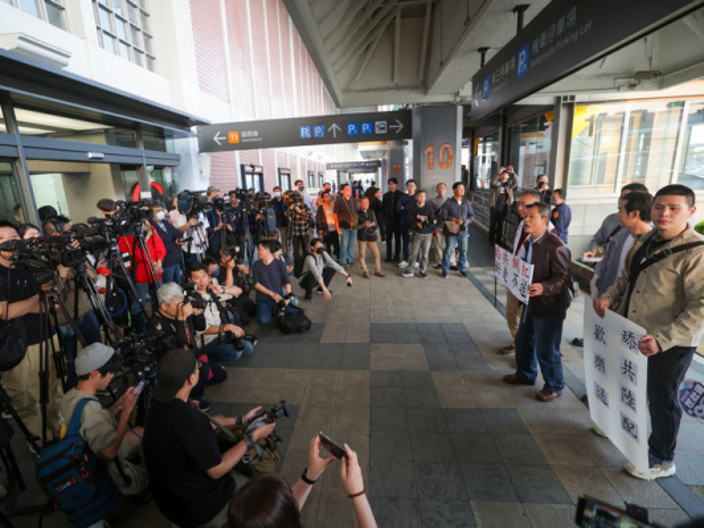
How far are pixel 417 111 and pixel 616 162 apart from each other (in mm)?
5066

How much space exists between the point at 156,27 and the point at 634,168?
11441 mm

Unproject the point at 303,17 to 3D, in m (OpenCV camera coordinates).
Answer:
(-2.00, -10.02, 14.47)

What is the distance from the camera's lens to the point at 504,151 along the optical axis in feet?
46.5

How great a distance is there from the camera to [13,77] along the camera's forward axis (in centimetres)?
396

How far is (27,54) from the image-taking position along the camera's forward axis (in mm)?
4285

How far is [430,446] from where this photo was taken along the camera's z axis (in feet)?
9.99

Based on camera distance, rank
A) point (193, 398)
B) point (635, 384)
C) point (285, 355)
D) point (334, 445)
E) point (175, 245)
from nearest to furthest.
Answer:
point (334, 445)
point (635, 384)
point (193, 398)
point (285, 355)
point (175, 245)

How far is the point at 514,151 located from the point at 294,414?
1337cm

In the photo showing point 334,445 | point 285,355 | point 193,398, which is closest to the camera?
point 334,445

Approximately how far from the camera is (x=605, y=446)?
9.95 feet

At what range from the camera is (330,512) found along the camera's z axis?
8.08 ft

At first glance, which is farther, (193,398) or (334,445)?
(193,398)

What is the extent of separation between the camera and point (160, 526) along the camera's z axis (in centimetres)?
242

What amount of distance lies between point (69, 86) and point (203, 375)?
4279 millimetres

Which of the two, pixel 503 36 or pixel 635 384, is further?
pixel 503 36

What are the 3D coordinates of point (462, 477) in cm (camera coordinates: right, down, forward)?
(83, 161, 275)

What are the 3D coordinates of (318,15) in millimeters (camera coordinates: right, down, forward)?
(-1311, -9442, 13523)

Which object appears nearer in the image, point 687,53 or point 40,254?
point 40,254

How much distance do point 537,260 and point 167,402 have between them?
3389mm

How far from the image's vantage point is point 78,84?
14.9 ft

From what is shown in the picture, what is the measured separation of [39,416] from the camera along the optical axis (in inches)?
116

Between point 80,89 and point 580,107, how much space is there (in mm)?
10192
